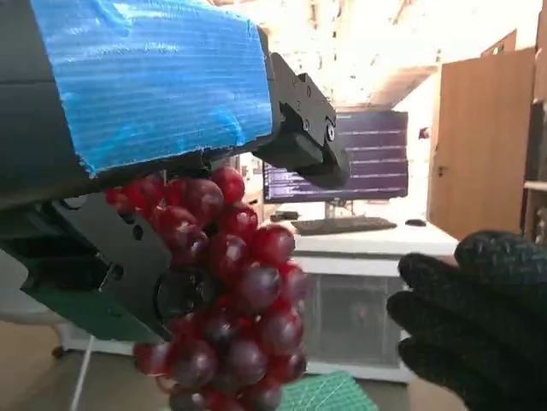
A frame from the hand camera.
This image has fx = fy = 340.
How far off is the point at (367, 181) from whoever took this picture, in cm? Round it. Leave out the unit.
148
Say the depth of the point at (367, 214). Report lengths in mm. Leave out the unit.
1655
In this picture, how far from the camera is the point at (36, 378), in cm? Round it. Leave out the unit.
165
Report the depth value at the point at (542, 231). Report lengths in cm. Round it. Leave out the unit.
293
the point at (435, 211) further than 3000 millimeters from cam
yep
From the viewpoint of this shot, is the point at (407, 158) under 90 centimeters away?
nope
